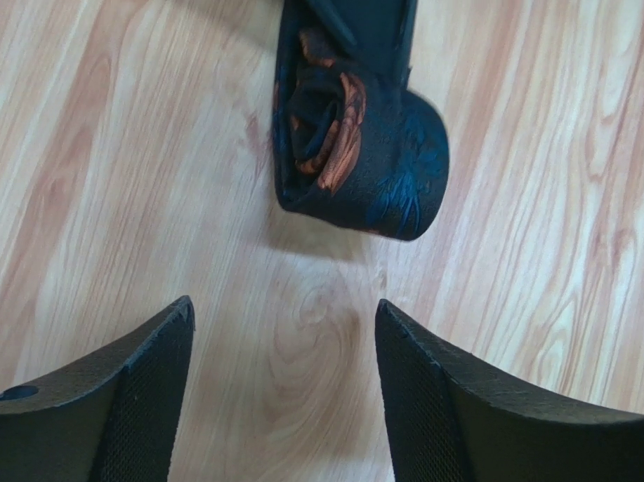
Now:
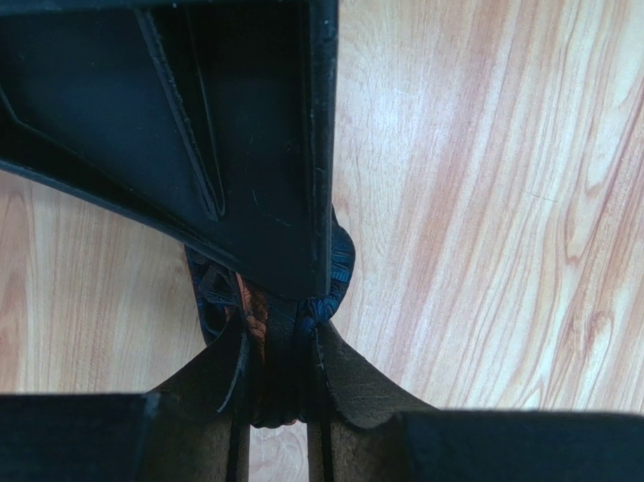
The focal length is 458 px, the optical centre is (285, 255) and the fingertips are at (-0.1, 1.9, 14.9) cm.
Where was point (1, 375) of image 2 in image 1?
[47, 224]
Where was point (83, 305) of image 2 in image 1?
[145, 164]
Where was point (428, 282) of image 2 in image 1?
[468, 182]
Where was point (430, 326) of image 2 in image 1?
[470, 224]
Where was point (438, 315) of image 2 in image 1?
[477, 214]
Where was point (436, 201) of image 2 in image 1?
[475, 111]
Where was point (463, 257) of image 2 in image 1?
[499, 163]
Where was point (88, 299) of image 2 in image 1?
[151, 159]
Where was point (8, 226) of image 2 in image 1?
[89, 84]
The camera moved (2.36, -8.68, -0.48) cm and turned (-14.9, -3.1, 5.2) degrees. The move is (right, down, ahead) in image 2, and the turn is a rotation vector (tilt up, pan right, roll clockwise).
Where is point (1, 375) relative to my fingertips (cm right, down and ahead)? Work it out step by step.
In image 1: (47, 224)
Lens distortion: small
With the camera's turn undone = (47, 224) rotated by (14.9, 3.1, -5.2) degrees = (60, 124)
Shift in y = 124 - 375 = -251 px
Pixels from centre = 124 - 255 = -131 px
Depth = (focal length * move down - pixels from centre * move ahead) / shift = (458 * (-8.68) - (-131) * (-0.48)) / (-251) = (-3975.44 - 62.88) / (-251) = -4038.32 / (-251) = 16.1 cm
Right of the camera = (x - centre x) * depth / focal length = (1 - 285) * 16.1 / 458 = -10.0 cm
Down from the camera = (y - centre y) * depth / focal length = (375 - 255) * 16.1 / 458 = 4.2 cm
Offset = (right, down, depth) - fingertips = (-10.0, 4.2, 16.1) - (-0.1, 1.9, 14.9) = (-9.9, 2.3, 1.2) cm
Between the fingers? no
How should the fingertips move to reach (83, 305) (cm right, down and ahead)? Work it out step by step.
In image 1: (145, 164)
Lens distortion: small
With the camera's turn undone = (145, 164) rotated by (14.9, 3.1, -5.2) degrees = (147, 47)
Shift in y = 47 - 305 = -258 px
Pixels from centre = 47 - 255 = -208 px
Depth = (focal length * move down - pixels from centre * move ahead) / shift = (458 * (-8.68) - (-208) * (-0.48)) / (-258) = (-3975.44 - 99.84) / (-258) = -4075.28 / (-258) = 15.8 cm
Right of the camera = (x - centre x) * depth / focal length = (83 - 285) * 15.8 / 458 = -7.0 cm
Down from the camera = (y - centre y) * depth / focal length = (305 - 255) * 15.8 / 458 = 1.7 cm
Offset = (right, down, depth) - fingertips = (-7.0, 1.7, 15.8) - (-0.1, 1.9, 14.9) = (-6.9, -0.2, 0.9) cm
Between the fingers? no
